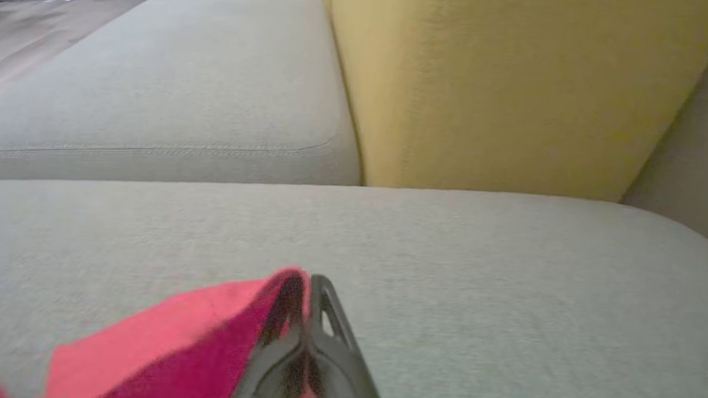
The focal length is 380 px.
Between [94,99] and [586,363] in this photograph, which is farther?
[94,99]

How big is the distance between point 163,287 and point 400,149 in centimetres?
31.9

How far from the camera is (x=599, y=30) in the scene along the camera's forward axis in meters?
0.38

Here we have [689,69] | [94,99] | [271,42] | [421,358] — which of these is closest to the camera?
[421,358]

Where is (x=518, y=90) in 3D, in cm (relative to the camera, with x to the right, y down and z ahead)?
(15.4, -10.1, 40.2)

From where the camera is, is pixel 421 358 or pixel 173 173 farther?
pixel 173 173

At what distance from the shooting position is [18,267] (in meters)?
0.21

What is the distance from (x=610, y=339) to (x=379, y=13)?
1.412 feet

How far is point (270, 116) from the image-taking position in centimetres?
51.0

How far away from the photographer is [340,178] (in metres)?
0.52

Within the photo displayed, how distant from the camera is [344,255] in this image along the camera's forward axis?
0.839 feet

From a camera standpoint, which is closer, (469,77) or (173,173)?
(469,77)

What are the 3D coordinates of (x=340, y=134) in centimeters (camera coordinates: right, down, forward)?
(-2.0, -8.5, 53.5)

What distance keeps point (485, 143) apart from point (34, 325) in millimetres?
419

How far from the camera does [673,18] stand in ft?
1.25

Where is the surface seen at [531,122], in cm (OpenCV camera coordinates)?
(17.6, -7.5, 42.2)

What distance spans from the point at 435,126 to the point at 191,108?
0.31 meters

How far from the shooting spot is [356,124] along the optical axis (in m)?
0.62

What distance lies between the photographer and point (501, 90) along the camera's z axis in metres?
0.40

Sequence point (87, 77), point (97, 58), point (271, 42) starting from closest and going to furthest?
point (87, 77)
point (97, 58)
point (271, 42)

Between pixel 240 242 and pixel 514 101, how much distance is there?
304 mm

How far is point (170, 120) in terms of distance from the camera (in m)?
0.48

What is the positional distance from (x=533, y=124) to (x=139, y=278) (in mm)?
392
